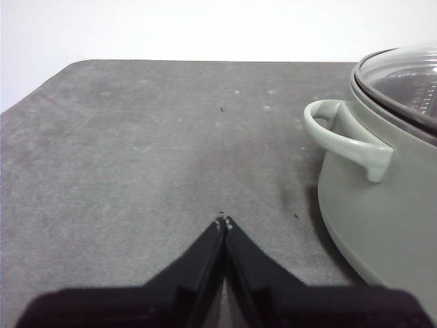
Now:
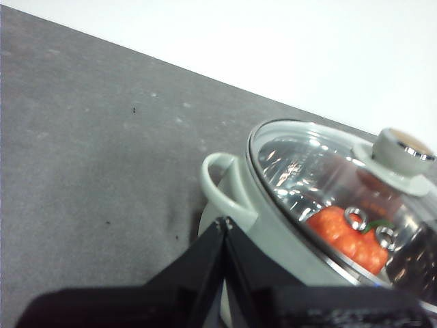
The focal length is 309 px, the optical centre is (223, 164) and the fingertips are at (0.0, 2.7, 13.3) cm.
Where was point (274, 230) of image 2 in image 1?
[424, 158]
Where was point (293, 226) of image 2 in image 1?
out of view
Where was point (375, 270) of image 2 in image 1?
out of view
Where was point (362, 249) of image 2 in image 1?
out of view
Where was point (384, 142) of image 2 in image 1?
out of view
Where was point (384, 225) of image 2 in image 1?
out of view
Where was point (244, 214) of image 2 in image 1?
[373, 153]
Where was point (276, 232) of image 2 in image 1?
[427, 160]
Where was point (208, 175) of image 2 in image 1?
[315, 120]
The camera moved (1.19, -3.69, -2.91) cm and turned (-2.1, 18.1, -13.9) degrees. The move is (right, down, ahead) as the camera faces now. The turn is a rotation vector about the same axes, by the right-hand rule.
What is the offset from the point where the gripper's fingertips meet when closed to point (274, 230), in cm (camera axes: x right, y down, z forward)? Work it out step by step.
Match in image 1: (424, 158)
Lens distortion: small
With the camera's turn undone = (424, 158) rotated by (2.1, -18.1, 13.9) degrees = (304, 179)
Disparity in y = 179 − 230 = -51 px
Pixels from centre = 179 − 164 = 15 px
Depth = (focal length × move down − pixels from centre × move ahead) / disparity = (309 × (-3.69) − 15 × (-2.91)) / (-51) = (-1140.21 − (-43.65)) / (-51) = -1096.56 / (-51) = 21.5 cm
Right of the camera = (x − centre x) × depth / focal length = (274 − 223) × 21.5 / 309 = 3.5 cm
Down from the camera = (y − centre y) × depth / focal length = (230 − 164) × 21.5 / 309 = 4.6 cm
From the fingertips = (right, down, depth) − fingertips = (3.5, 4.6, 21.5) − (0.0, 2.7, 13.3) = (3.5, 1.9, 8.2) cm
Between the fingers? no
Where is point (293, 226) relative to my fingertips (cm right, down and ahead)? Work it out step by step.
Match in image 1: out of view, so can't triangulate
Estimated depth ≈ 20.8 cm
Right of the camera = (x − centre x) × depth / focal length = (293 − 223) × 20.8 / 309 = 4.7 cm
Down from the camera = (y − centre y) × depth / focal length = (226 − 164) × 20.8 / 309 = 4.2 cm
From the fingertips = (right, down, depth) − fingertips = (4.7, 4.2, 20.8) − (0.0, 2.7, 13.3) = (4.7, 1.5, 7.5) cm
Between the fingers? no
